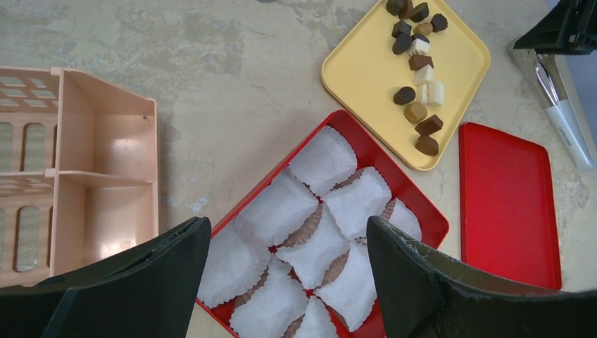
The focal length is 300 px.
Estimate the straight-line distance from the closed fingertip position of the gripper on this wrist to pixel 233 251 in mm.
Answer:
195

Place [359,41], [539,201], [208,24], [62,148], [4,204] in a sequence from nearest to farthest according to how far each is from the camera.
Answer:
[62,148] < [4,204] < [208,24] < [359,41] < [539,201]

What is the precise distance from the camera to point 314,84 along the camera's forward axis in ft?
1.35

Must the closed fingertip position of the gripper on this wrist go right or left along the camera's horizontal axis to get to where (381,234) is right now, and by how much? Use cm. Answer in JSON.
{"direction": "right", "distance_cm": 4.0}

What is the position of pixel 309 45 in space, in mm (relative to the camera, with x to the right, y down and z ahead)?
(9, -177, 423)

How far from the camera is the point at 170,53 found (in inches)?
13.85

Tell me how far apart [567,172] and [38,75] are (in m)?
0.78

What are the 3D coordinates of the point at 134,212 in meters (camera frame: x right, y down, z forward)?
(-0.158, 0.037, 0.281)

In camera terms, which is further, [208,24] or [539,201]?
[539,201]

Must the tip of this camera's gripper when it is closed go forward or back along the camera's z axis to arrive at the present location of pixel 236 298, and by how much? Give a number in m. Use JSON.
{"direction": "forward", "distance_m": 0.153}

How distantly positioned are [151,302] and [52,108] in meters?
0.29

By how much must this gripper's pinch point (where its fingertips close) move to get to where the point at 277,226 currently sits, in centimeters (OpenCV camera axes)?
(-2.0, 3.5, 18.6)

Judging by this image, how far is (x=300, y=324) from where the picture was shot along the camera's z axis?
0.32 meters

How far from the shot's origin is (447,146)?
0.47 metres

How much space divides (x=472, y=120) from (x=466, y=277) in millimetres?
508

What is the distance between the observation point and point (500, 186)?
1.610 ft

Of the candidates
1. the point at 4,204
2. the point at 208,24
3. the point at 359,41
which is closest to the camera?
the point at 4,204

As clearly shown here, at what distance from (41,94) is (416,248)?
1.051 ft

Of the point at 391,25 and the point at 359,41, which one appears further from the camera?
the point at 391,25

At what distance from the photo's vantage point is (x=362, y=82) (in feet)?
1.44

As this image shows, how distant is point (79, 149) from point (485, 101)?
0.59 metres

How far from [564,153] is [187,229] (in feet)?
2.34

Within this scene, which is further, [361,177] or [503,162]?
[503,162]

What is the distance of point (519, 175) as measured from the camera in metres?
0.51

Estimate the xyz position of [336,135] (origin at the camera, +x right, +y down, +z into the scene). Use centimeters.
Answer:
(4.2, -4.6, 38.4)

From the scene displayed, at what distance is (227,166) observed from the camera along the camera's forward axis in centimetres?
34.6

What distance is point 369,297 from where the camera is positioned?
1.169 ft
